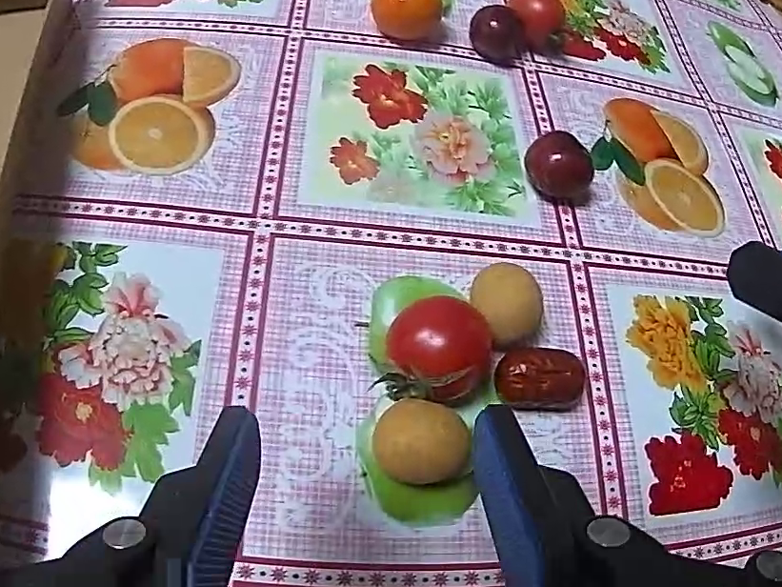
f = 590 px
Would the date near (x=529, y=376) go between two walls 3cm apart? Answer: yes
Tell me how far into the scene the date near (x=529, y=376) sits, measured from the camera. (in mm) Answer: Around 177mm.
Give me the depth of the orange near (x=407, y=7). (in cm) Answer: About 26.6cm.
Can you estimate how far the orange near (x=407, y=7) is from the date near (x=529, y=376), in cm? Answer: Estimated: 18.6cm.
